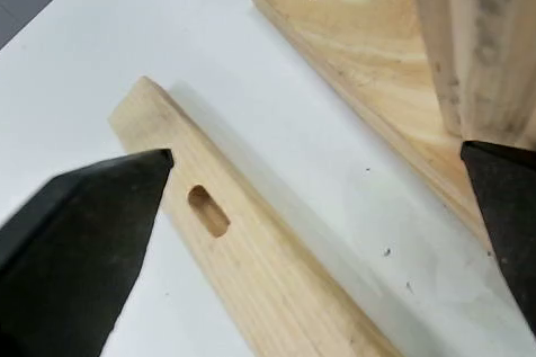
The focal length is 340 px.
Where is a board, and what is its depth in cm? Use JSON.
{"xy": [314, 342], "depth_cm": 12.9}
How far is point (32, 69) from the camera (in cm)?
33.6
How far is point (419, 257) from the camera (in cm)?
14.8
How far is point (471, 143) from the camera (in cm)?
9.1
